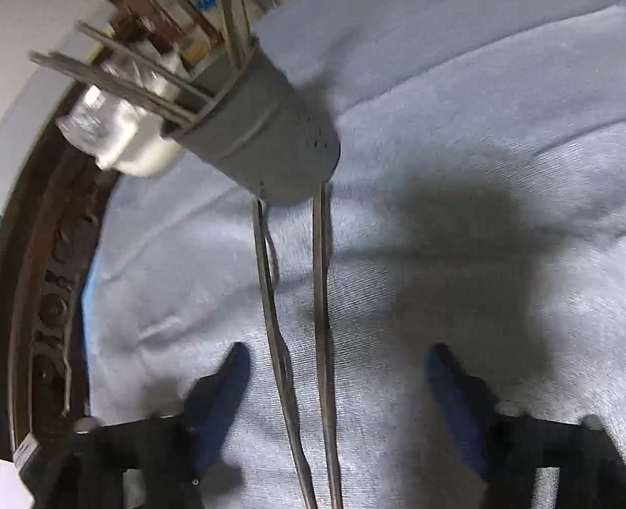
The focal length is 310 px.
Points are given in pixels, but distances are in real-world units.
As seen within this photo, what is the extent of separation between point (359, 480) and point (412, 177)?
17.2 cm

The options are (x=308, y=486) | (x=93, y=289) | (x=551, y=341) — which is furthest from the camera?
(x=93, y=289)

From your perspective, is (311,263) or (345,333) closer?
(345,333)

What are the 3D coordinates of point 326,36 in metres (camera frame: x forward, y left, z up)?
(0.290, -0.010, 0.244)

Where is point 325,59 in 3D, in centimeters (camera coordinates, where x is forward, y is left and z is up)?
(27.0, -1.0, 19.4)

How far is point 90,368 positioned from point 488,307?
1.558 ft

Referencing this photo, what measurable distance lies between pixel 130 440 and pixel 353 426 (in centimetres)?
11.1

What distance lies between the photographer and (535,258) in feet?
0.400

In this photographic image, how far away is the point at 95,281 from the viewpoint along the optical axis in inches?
15.71

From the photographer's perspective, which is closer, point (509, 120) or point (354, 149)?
point (509, 120)

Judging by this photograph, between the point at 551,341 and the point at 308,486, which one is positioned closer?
the point at 551,341

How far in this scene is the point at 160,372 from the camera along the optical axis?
0.794 feet

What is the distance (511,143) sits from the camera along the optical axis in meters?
0.146

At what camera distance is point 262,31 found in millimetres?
399

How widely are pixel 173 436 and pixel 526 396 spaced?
0.139 metres

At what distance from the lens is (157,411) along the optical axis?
23.1 cm

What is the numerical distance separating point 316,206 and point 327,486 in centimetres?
17.0

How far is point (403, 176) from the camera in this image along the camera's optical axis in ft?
0.583

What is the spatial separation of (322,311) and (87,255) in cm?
49.6

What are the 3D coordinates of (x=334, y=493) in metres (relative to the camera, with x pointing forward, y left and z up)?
(0.132, -0.009, -0.128)

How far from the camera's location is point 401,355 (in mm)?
144

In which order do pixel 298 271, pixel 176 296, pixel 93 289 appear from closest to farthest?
pixel 298 271, pixel 176 296, pixel 93 289

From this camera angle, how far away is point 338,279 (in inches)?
6.93
